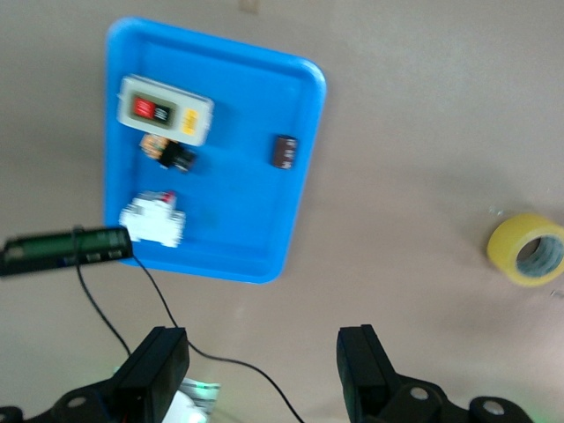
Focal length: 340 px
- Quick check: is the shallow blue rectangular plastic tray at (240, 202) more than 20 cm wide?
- yes
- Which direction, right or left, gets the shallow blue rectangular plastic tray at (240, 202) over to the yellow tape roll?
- right
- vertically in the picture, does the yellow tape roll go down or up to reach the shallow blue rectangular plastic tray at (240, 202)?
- up
